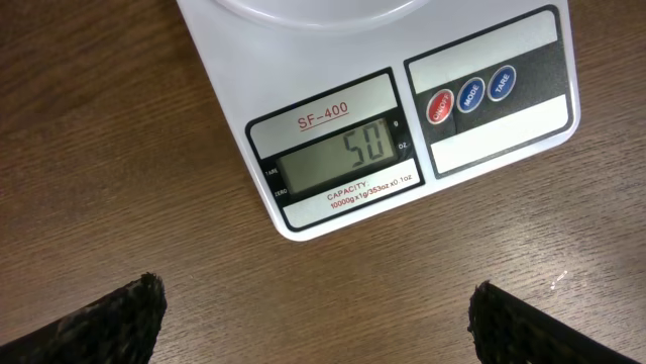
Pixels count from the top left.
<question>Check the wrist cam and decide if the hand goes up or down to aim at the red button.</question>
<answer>Direction: up.</answer>
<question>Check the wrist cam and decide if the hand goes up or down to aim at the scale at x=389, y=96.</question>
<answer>Direction: up.</answer>
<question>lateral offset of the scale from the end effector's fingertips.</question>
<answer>It's 3.0cm to the right.</answer>
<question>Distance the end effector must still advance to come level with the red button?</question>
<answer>7.7cm ahead.</answer>
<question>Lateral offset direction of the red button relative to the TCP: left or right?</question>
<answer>Right, I think.</answer>
